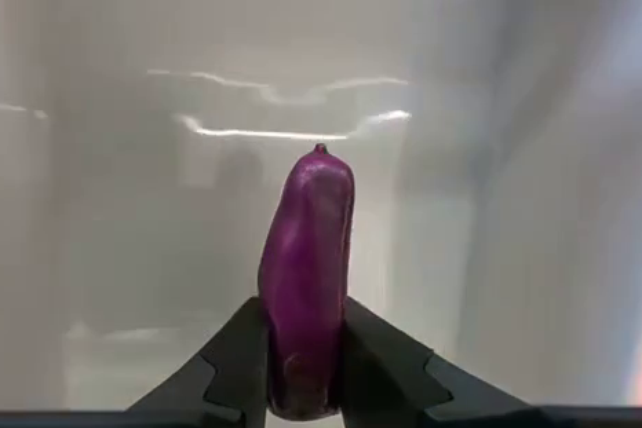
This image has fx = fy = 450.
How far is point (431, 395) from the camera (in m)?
0.06
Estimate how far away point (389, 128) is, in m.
0.14
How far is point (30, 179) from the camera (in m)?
0.10
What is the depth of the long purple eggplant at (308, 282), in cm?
8.7
